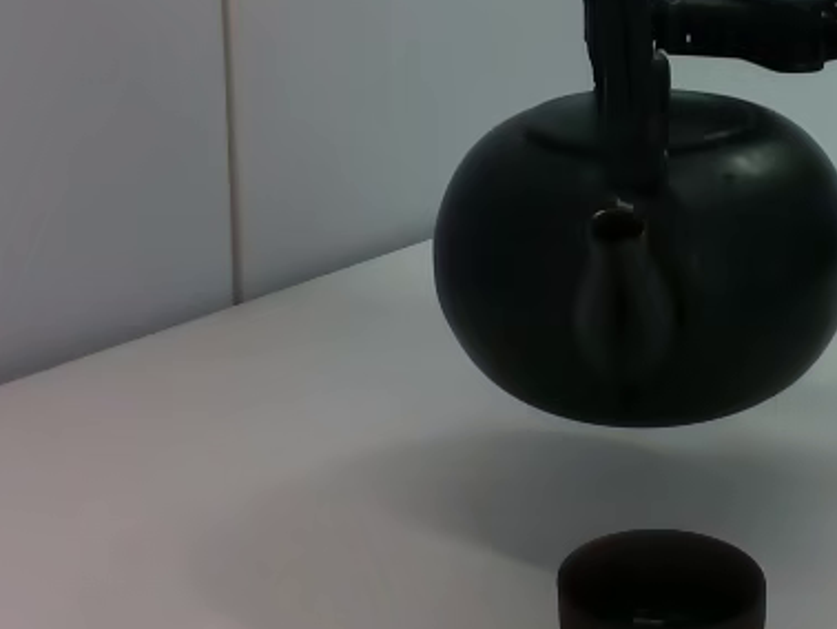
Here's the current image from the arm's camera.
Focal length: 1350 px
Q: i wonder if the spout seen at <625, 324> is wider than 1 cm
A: yes
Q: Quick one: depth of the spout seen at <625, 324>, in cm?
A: around 36 cm
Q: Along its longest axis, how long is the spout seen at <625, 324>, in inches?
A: around 2 in
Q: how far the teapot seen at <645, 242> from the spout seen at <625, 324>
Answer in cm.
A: around 2 cm
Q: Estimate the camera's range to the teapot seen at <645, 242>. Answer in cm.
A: around 35 cm
